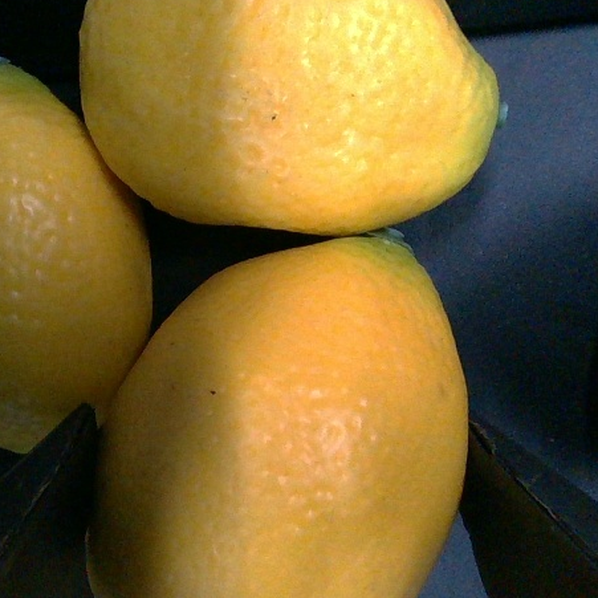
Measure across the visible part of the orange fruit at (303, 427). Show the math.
Real size: about 6.0 cm
Endpoints: (104, 427), (466, 427)
Size in pixels = 466 - 104 = 362 px
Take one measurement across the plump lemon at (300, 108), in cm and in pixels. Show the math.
Real size: about 7.3 cm
Endpoints: (84, 108), (497, 108)
Size in pixels = 497 - 84 = 413 px
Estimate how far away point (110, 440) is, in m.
0.088
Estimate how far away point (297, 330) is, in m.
0.077
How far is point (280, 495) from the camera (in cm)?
7.0
